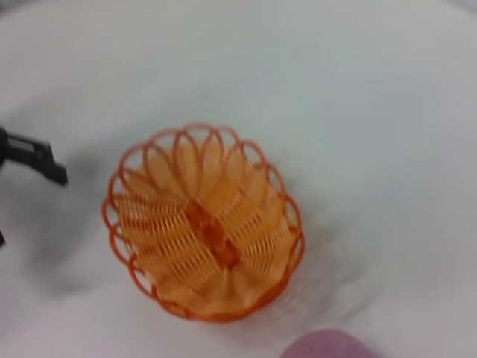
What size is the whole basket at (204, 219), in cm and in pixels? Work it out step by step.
Actual span ≈ 13.5 cm
Opposite edges: (128, 266), (281, 178)
Span in pixels = √((281 − 128)² + (266 − 178)²) = 177 px
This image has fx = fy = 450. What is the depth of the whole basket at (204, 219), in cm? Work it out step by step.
Distance from the camera = focal length × actual span / span in pixels = 450 × 13.5 / 177 = 34.3 cm
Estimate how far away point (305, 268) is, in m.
0.32
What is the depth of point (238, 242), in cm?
33.2
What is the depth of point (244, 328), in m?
0.30
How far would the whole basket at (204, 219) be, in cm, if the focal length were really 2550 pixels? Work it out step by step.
Distance from the camera = focal length × actual span / span in pixels = 2550 × 13.5 / 177 = 194.5 cm
